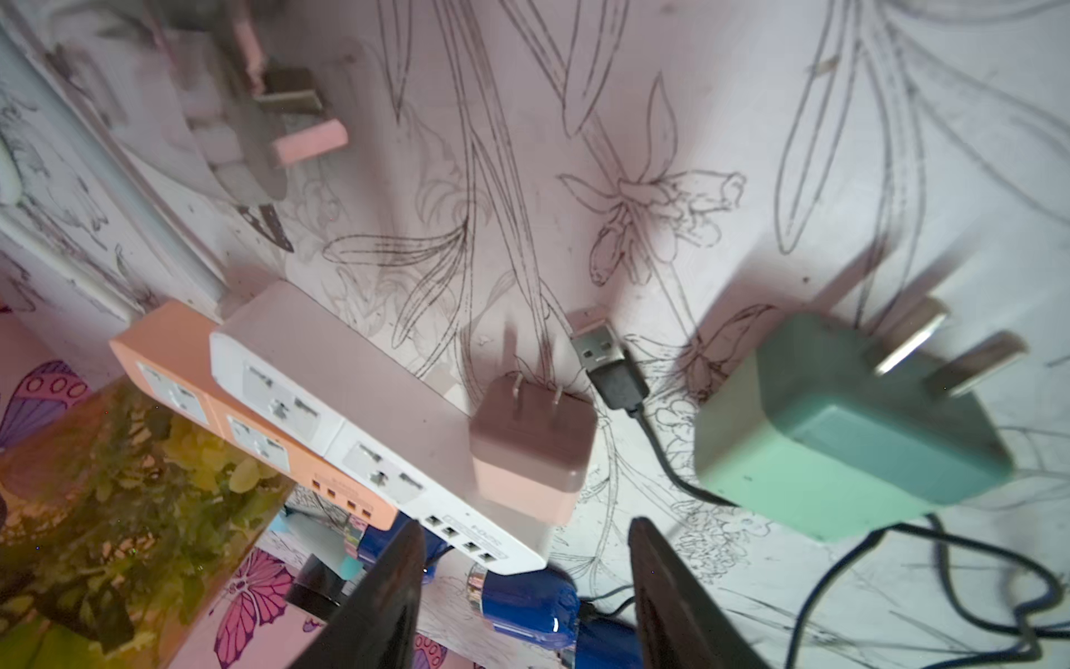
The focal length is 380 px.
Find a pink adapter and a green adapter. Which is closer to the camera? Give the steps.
Pink adapter: pixel (528, 451), depth ≈ 12.3 cm
Green adapter: pixel (840, 429), depth ≈ 7.5 cm
Comparison: 7.5 < 12.3
Closer to the camera: green adapter
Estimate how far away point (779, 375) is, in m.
0.083
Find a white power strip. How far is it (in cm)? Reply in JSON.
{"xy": [347, 417], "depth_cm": 14.3}
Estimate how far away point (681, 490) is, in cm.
14.6
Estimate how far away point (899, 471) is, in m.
0.076
